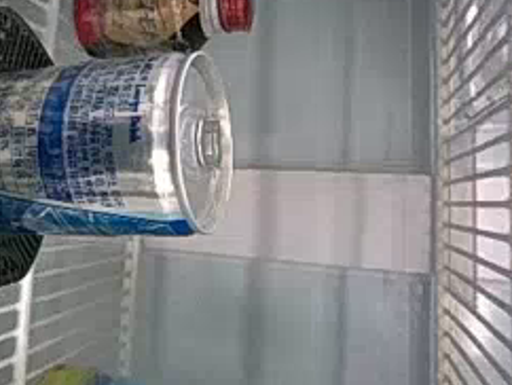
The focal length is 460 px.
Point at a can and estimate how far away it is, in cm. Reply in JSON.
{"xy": [81, 149], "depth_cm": 11.9}
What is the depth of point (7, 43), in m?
0.152
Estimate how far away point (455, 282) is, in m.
0.346
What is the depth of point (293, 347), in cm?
42.7
